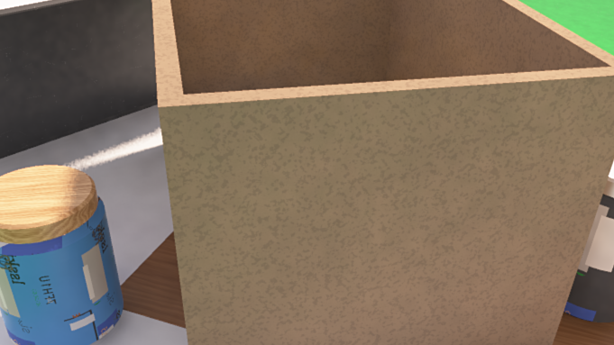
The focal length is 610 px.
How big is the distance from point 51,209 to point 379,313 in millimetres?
216

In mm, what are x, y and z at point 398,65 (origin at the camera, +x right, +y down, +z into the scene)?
(100, -118, 674)

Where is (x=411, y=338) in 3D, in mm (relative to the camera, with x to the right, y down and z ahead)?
(70, 111, 405)

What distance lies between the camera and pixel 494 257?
0.38 m

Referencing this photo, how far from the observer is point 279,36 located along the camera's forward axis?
26.13 inches

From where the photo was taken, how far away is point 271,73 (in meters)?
0.68

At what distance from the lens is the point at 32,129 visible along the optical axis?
672mm

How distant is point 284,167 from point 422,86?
8.1 cm

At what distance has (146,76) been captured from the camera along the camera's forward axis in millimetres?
734

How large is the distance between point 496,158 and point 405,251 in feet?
0.25

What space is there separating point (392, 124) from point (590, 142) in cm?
12.7

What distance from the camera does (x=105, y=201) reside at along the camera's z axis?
608 mm

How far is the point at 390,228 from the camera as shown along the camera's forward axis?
0.35 m

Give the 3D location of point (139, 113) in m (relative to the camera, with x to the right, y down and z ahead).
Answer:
(-0.207, -0.073, 0.773)

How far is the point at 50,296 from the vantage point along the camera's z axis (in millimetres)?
407

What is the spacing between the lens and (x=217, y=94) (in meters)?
0.30
